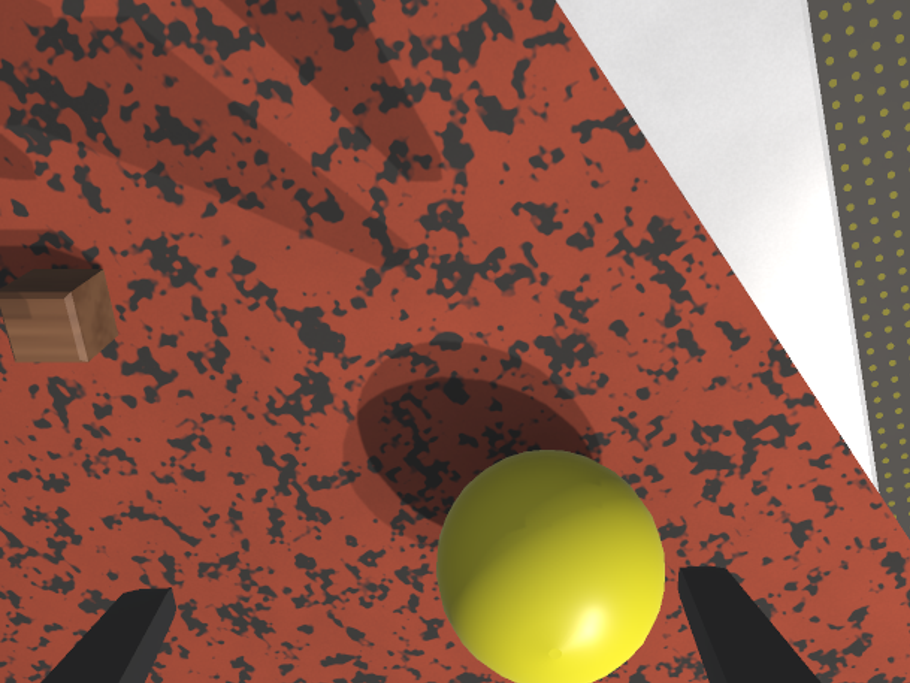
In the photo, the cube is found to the left of the gripper.
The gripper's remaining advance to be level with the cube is seven centimetres.
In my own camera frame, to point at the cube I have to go up.
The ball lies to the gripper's right.
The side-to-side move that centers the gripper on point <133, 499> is nine centimetres to the left.
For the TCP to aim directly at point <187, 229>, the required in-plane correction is six centimetres to the left and four centimetres up.
